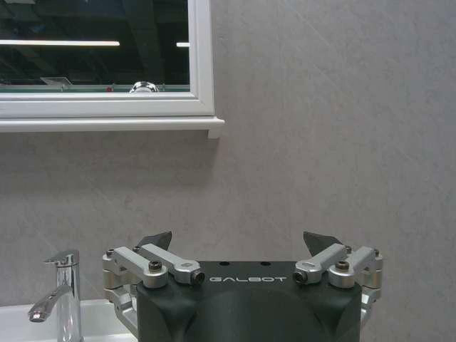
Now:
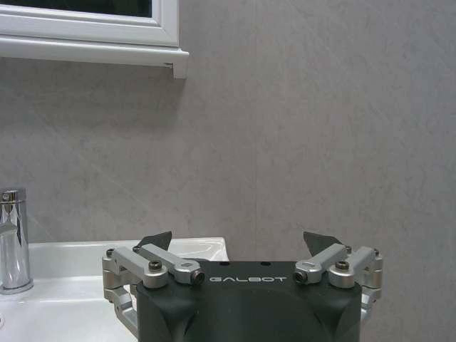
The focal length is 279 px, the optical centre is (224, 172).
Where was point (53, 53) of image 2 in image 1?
[104, 128]
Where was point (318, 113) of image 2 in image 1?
[347, 162]
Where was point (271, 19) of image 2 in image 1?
[295, 79]
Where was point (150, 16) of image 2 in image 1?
[189, 90]
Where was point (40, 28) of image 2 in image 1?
[95, 109]
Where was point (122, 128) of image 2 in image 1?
[162, 188]
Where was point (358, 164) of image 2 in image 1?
[391, 209]
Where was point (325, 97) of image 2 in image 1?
[353, 146]
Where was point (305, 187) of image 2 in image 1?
[339, 235]
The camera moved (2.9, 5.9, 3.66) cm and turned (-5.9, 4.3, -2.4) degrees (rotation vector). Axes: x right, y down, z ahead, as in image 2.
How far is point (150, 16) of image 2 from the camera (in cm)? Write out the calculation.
Match in image 1: (189, 90)
Lens distortion: small
With the camera's turn undone = (189, 90) rotated by (5.9, -4.3, 2.4) degrees = (170, 55)
Shift in y = 55 - 16 = 39 px
Pixels from centre = 55 - 172 = -117 px
Depth = (focal length * move down - pixels from centre * move ahead) / shift = (279 * 5.9 - (-117) * 3.66) / 39 = (1646.1 - (-428.22)) / 39 = 2074.32 / 39 = 53.2 cm
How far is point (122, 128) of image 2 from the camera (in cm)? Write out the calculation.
Match in image 1: (162, 188)
Lens distortion: small
With the camera's turn undone = (162, 188) rotated by (5.9, -4.3, 2.4) degrees = (140, 156)
Shift in y = 156 - 128 = 28 px
Pixels from centre = 156 - 172 = -16 px
Depth = (focal length * move down - pixels from centre * move ahead) / shift = (279 * 5.9 - (-16) * 3.66) / 28 = (1646.1 - (-58.56)) / 28 = 1704.66 / 28 = 60.9 cm
